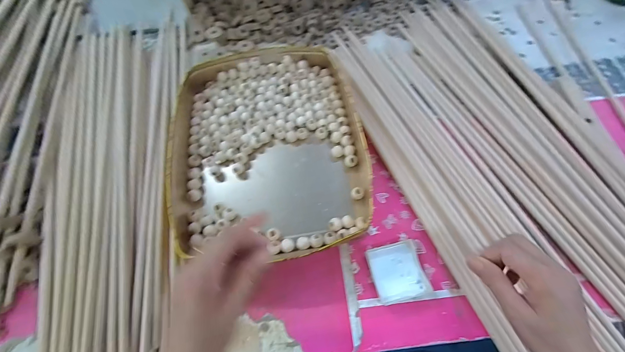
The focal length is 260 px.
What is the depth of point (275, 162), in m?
0.422
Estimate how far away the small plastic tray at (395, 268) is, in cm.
38.2
